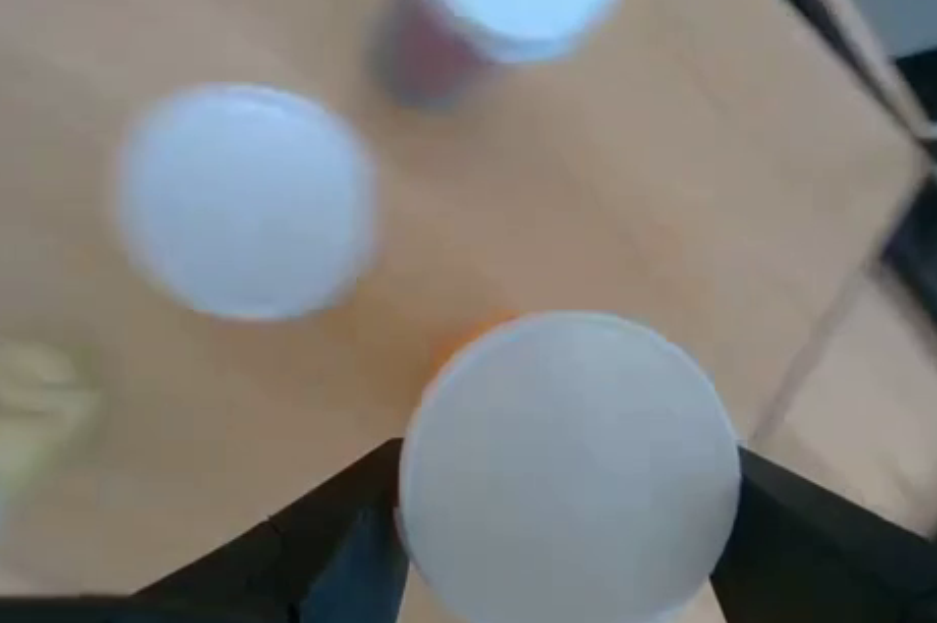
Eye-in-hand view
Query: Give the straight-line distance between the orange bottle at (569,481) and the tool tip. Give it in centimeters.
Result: I'd put it at 2.5 cm.
